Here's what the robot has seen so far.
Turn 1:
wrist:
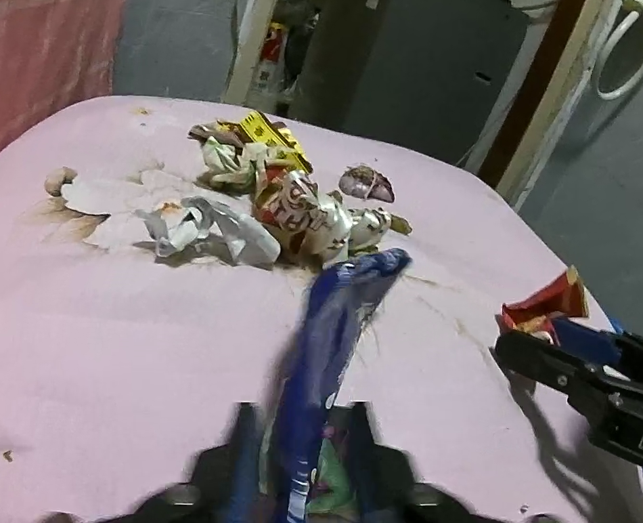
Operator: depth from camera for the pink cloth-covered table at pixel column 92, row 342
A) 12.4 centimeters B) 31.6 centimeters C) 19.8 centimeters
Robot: A)
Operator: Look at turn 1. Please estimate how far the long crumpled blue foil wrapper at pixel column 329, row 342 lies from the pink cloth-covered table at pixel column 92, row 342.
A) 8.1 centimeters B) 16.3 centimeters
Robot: A)
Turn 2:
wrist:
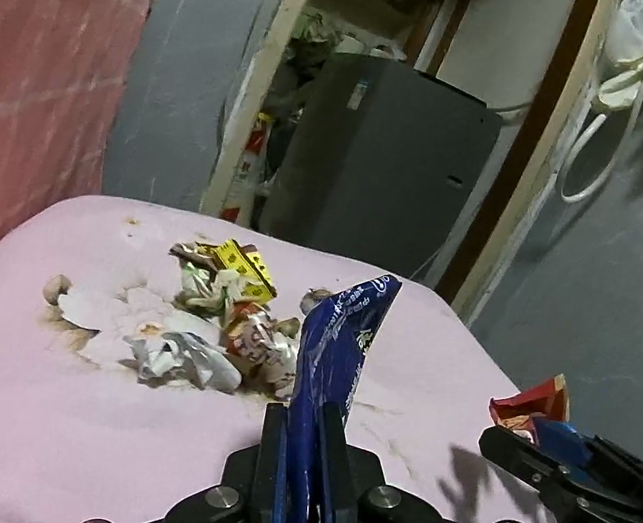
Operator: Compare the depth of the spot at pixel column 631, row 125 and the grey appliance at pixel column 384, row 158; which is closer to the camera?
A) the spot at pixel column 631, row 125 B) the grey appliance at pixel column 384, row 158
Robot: A)
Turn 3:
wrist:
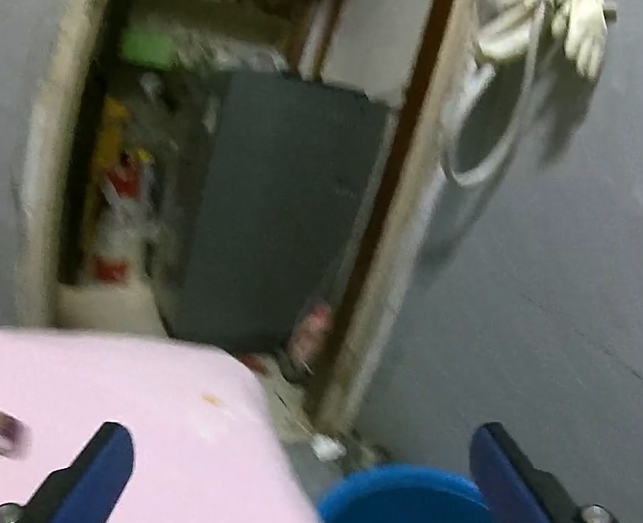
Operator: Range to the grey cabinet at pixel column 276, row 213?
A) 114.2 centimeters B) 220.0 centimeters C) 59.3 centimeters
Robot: A)
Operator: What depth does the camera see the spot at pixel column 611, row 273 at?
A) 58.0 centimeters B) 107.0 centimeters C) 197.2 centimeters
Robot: A)
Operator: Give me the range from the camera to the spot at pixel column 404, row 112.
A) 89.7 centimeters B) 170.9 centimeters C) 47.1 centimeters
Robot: A)
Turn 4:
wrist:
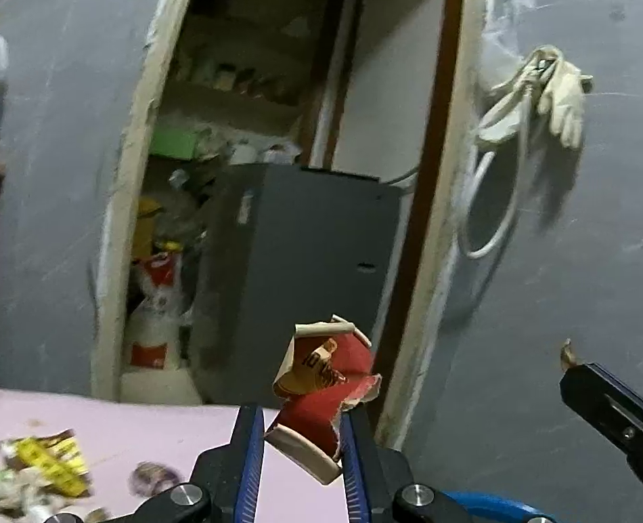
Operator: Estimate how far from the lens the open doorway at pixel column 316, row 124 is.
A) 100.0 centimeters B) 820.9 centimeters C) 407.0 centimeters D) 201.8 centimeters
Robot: D)
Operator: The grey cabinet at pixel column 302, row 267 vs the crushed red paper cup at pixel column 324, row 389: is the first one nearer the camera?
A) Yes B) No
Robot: B)
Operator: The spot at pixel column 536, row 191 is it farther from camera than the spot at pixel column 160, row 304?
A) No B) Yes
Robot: A)
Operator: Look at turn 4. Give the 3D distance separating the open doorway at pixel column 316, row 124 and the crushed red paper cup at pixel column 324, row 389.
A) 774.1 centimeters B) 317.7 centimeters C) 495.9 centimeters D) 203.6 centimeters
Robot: D)
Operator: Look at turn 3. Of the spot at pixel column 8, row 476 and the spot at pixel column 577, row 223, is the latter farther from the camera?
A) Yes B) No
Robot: A)
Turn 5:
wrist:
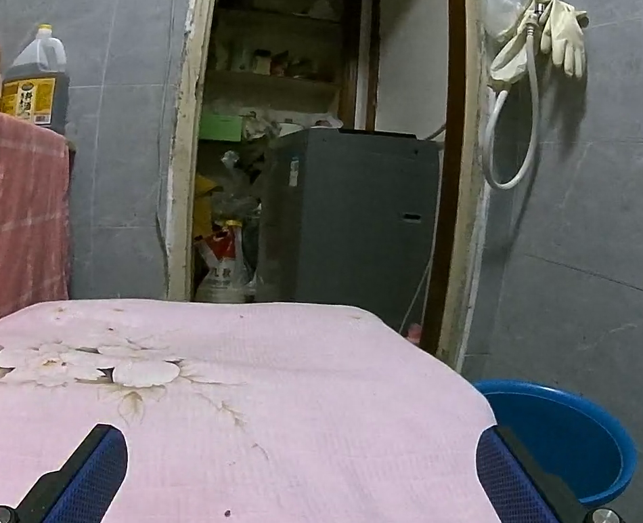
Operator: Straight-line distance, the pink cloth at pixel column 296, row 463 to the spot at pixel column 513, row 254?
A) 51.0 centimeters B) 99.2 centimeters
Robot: B)
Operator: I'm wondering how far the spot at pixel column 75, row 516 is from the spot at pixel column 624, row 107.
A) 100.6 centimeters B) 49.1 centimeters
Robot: A)
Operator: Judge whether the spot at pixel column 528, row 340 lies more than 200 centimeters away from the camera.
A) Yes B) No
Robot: B)
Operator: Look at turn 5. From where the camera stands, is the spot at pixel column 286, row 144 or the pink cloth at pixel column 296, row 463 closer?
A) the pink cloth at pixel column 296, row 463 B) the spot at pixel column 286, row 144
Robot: A)
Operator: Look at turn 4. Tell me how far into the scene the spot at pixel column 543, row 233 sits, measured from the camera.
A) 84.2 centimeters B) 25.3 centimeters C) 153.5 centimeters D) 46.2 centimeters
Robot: A)
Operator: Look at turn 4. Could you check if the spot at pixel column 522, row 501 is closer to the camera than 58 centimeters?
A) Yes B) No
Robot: B)
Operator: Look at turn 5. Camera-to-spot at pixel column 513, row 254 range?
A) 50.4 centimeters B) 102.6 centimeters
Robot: B)
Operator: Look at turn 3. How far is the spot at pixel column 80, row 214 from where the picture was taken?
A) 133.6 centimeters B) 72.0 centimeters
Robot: A)
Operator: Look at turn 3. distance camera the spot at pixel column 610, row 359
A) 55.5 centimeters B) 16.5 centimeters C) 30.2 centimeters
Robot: A)
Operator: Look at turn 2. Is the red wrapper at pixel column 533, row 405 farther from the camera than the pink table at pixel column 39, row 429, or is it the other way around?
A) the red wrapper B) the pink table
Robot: A)
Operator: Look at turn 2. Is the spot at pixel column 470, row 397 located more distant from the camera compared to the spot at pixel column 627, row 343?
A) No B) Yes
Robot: A)
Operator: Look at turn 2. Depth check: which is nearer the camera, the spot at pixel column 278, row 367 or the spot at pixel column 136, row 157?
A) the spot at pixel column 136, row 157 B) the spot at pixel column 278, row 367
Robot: B)
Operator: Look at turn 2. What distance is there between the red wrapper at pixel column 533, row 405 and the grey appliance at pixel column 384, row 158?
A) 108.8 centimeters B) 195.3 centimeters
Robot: A)
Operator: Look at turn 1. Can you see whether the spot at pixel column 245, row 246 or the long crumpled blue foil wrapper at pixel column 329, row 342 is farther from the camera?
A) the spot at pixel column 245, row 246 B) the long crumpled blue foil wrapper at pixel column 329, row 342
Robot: A)
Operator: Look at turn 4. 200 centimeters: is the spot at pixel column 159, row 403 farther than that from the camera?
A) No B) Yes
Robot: A)
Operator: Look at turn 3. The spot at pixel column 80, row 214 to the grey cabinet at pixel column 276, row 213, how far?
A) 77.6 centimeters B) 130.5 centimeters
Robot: A)
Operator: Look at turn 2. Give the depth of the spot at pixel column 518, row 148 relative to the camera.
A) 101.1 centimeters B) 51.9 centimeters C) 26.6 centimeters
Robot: A)
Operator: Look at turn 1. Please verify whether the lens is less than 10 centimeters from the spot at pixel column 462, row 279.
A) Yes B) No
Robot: B)
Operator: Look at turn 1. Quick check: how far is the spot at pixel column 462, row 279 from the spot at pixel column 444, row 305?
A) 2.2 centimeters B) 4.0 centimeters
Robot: B)
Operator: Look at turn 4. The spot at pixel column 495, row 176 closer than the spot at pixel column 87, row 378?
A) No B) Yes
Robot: A)
